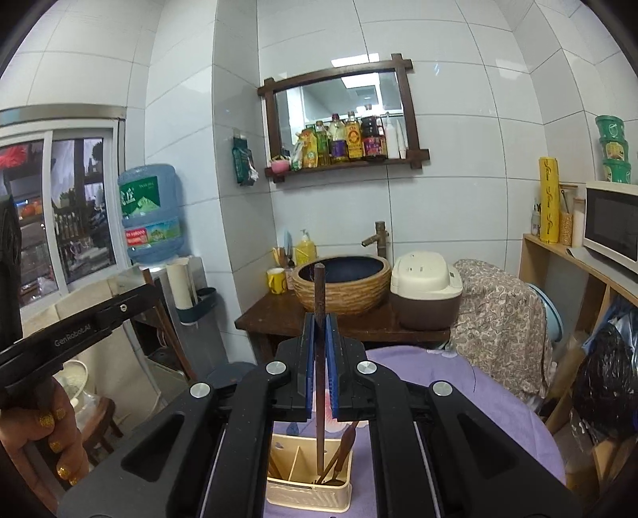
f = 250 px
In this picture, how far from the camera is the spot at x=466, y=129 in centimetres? 85.7 cm
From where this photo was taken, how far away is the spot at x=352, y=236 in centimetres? 115.8 cm
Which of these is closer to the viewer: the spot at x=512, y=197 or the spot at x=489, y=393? The spot at x=489, y=393
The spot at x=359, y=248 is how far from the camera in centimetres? 116.3 cm
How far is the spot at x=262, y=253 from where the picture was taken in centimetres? 113.8 cm
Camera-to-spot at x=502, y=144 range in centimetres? 81.3 cm
